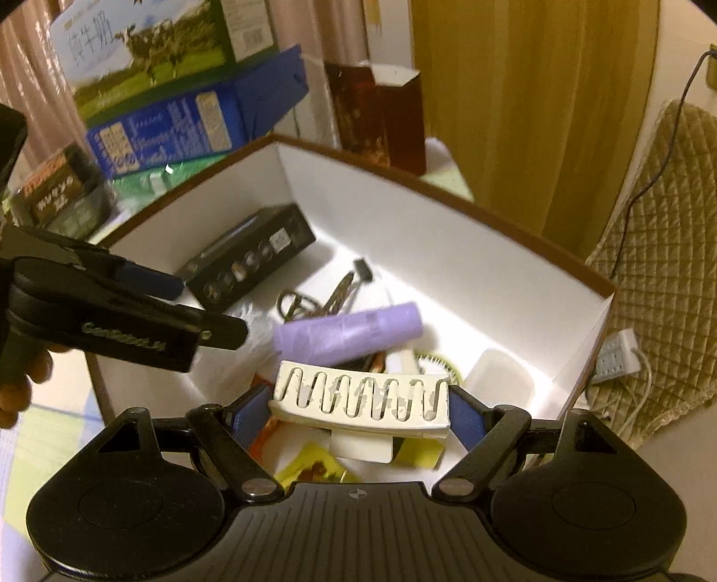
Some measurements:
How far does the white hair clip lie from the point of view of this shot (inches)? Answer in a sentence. The photo places the white hair clip at a depth of 5.2 inches.
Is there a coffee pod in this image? no
